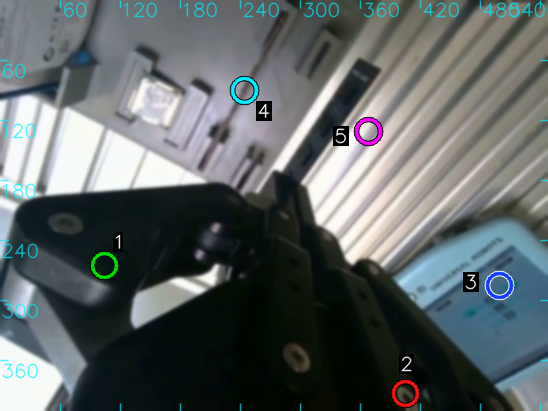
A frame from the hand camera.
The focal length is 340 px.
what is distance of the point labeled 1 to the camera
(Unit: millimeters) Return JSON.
{"answer_mm": 69}
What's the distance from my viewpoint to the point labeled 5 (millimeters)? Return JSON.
{"answer_mm": 293}
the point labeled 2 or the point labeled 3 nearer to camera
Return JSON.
{"answer": "point labeled 2"}
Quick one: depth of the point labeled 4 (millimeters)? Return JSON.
{"answer_mm": 271}
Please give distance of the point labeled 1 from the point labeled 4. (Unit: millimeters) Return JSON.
{"answer_mm": 227}
